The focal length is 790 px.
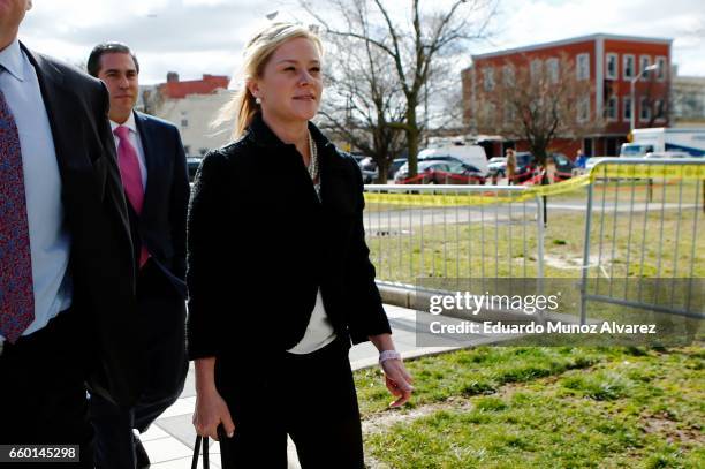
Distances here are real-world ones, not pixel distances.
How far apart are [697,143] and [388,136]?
24754mm

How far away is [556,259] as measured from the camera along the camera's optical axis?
11.7 meters

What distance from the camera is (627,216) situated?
1903 centimetres

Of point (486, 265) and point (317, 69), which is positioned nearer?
point (317, 69)

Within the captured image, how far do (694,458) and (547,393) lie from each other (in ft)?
3.82

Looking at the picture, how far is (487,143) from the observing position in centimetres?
7256

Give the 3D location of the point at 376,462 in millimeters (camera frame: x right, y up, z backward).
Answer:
(118, -1139, -3963)

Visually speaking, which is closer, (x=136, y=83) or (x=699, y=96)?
(x=136, y=83)

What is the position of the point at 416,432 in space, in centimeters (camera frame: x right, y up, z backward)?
(34, -106, -426)

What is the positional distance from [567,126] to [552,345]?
50495 millimetres

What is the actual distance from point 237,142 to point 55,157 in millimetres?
563

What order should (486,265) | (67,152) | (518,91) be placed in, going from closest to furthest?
(67,152)
(486,265)
(518,91)

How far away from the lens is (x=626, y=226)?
1661 centimetres

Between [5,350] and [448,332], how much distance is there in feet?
17.4

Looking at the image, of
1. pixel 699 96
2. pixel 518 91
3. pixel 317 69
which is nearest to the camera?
pixel 317 69

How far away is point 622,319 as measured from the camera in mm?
6730

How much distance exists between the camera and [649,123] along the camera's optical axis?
233 feet

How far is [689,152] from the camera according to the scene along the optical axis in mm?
45031

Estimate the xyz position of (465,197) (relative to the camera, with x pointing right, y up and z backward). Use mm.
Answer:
(1119, 364, -7824)

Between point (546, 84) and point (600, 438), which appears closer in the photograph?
point (600, 438)

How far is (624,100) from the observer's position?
2859 inches

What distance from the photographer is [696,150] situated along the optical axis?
45281mm

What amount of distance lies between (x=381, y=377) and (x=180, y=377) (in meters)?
2.07
